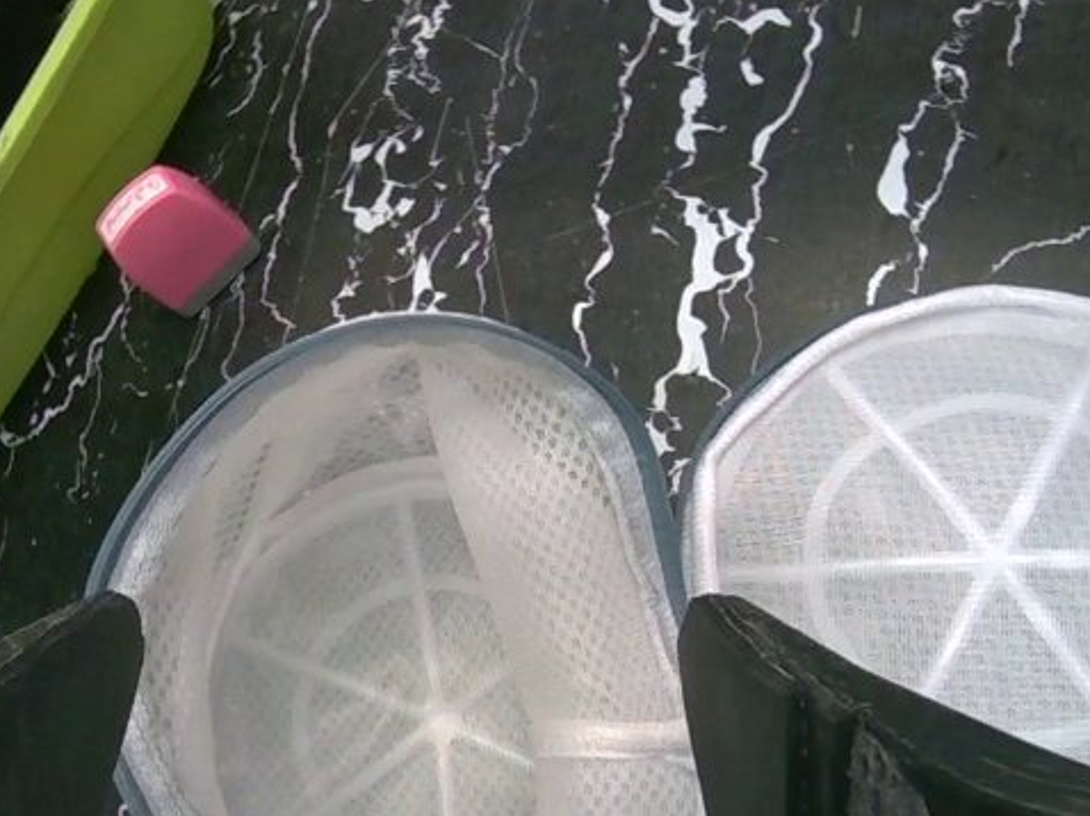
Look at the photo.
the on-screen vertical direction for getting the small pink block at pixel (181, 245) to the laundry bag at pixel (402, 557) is down
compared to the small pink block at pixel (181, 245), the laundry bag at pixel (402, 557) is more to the right in this shot.
